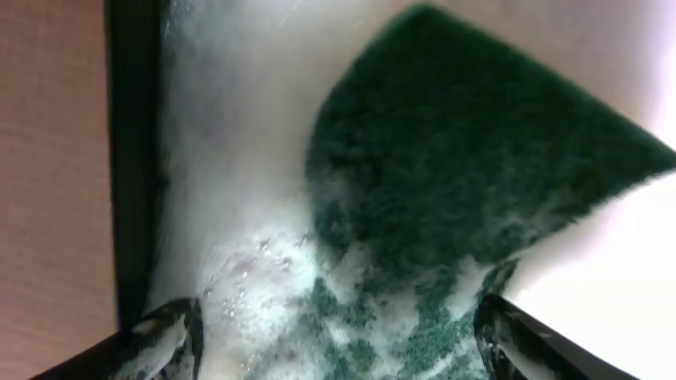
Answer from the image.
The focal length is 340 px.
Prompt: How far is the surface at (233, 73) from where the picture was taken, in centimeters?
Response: 10.0 centimeters or so.

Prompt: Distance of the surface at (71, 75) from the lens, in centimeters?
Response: Around 10.3 centimeters.

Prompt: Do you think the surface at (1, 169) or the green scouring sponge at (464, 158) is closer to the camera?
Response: Closer: the green scouring sponge at (464, 158)

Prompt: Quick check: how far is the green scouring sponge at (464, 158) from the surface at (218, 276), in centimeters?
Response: Roughly 7.6 centimeters.

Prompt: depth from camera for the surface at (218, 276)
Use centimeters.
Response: Around 10.0 centimeters.

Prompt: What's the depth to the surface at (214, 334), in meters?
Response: It's roughly 0.102 meters from the lens.

